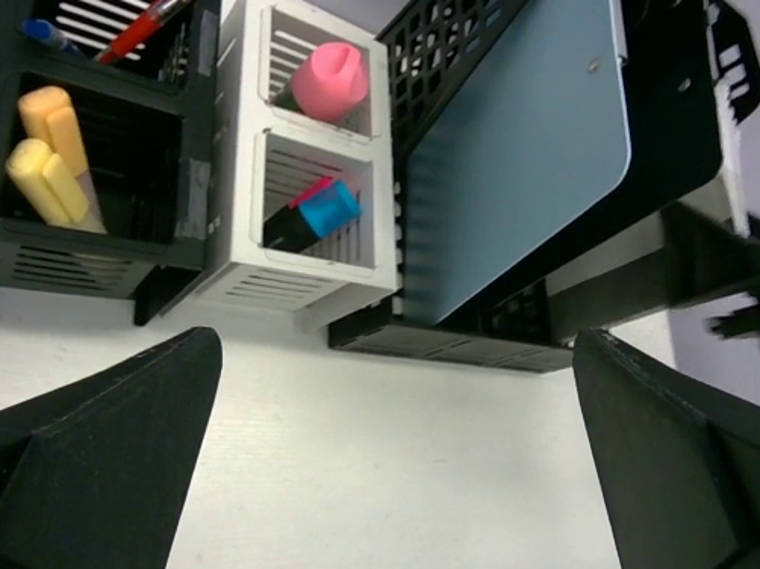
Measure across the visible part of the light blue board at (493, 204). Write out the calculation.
Real size ≈ 22.4 cm
Edge pixels: (422, 322), (611, 10)
Size in pixels = √((611 − 422)² + (322 − 10)²) = 365 px
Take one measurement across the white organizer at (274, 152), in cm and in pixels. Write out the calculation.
Real size ≈ 20.7 cm
Edge pixels: (294, 311), (323, 13)
Size in pixels = √((323 − 294)² + (311 − 13)²) = 299 px
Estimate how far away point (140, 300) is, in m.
0.39
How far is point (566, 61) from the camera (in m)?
0.30
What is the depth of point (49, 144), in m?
0.28
